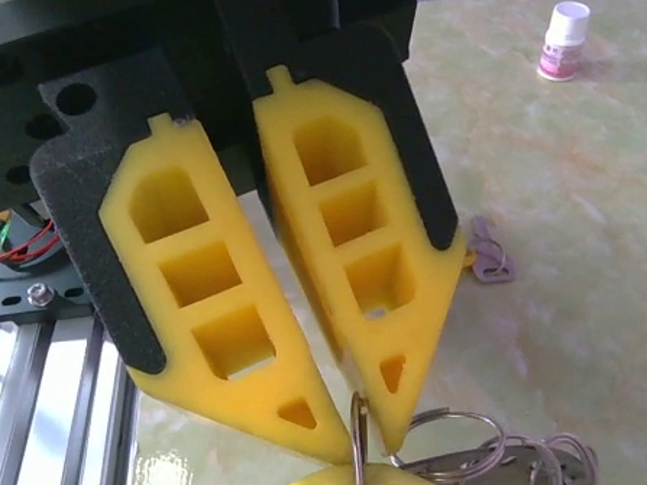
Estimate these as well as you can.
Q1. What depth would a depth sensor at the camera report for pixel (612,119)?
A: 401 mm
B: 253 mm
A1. A

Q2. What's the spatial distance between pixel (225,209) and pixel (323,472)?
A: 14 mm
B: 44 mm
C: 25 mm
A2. B

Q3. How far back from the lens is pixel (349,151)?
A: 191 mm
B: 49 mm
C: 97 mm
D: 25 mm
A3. C

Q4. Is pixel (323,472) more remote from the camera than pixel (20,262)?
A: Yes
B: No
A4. B

